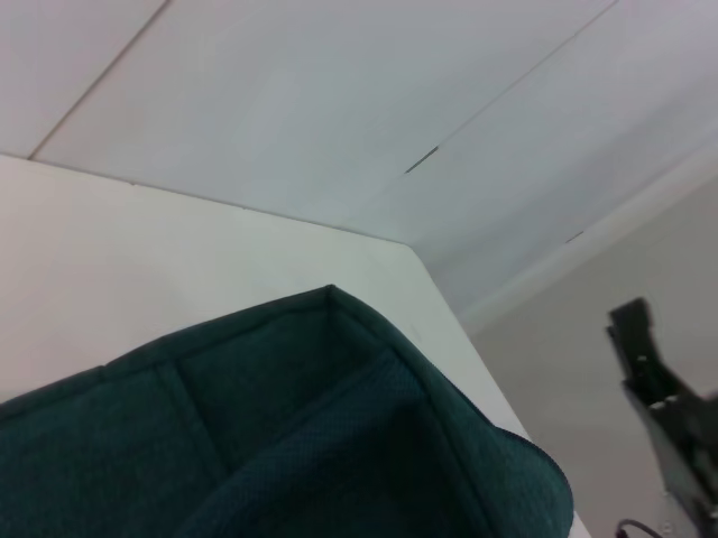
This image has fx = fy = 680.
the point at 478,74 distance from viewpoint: 24 inches
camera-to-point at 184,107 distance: 18 inches
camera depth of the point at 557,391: 61 inches
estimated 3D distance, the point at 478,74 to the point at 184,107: 11 inches
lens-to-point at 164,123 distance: 18 inches
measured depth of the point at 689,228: 57 inches
